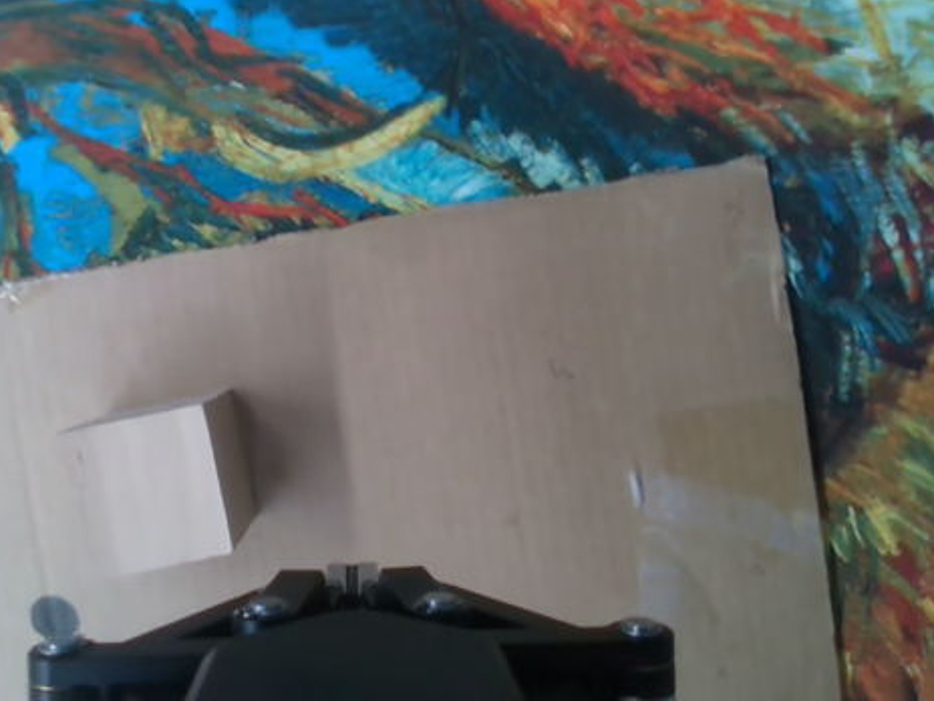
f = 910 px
1. What is the distance between the camera and the block at (x=168, y=492)? Tell me briefly.
Its depth is about 35.4cm.
2. Ignore everything else; how wide is the block at (x=168, y=492)? Tell me briefly.
7.2cm or so.
